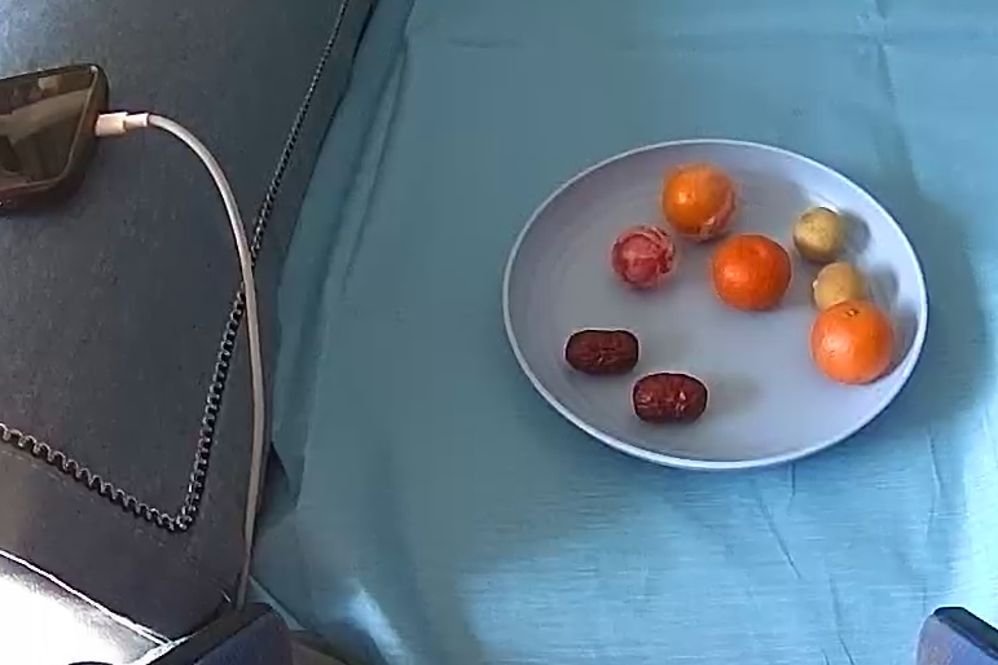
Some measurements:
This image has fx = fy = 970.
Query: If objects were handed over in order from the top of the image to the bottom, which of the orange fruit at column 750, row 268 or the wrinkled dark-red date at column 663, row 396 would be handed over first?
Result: The orange fruit.
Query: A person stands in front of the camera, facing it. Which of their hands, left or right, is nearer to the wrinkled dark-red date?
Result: Left.
